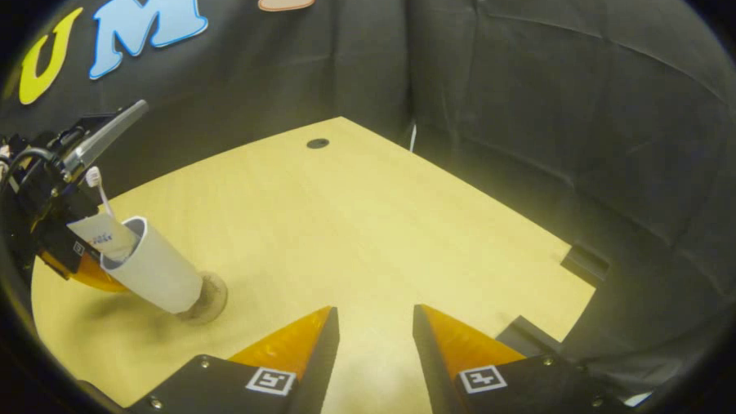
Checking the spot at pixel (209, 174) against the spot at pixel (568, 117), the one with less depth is the spot at pixel (568, 117).
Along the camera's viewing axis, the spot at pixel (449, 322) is 5 in out.
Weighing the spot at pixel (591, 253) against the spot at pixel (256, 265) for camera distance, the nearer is the spot at pixel (591, 253).
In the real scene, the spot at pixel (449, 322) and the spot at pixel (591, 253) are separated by 9 in, point to point.
